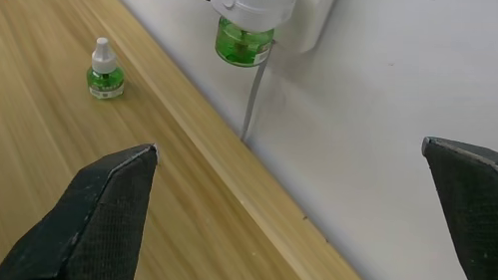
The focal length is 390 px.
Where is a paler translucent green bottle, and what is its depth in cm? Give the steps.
Pixel: (105, 77)
Endpoints: (89, 68), (121, 68)
Span in pixels = 121 - 89 = 32 px
Real span ~ 3.7 cm
Distance = focal length * real span / span in pixels = 390 * 3.7 / 32 = 45.1 cm
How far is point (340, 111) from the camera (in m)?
0.385
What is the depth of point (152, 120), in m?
0.481
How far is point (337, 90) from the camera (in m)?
0.374
